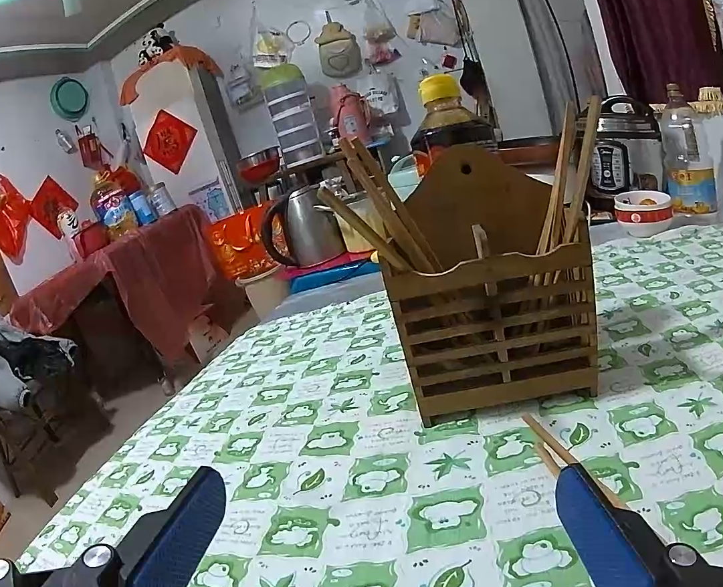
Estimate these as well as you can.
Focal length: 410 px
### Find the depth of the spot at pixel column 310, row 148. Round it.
219 cm.

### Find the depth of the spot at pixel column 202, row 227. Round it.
215 cm.

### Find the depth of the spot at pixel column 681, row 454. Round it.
18 cm.

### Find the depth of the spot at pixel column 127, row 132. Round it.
259 cm.

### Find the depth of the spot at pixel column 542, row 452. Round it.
23 cm.

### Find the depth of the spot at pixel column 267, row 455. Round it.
32 cm.

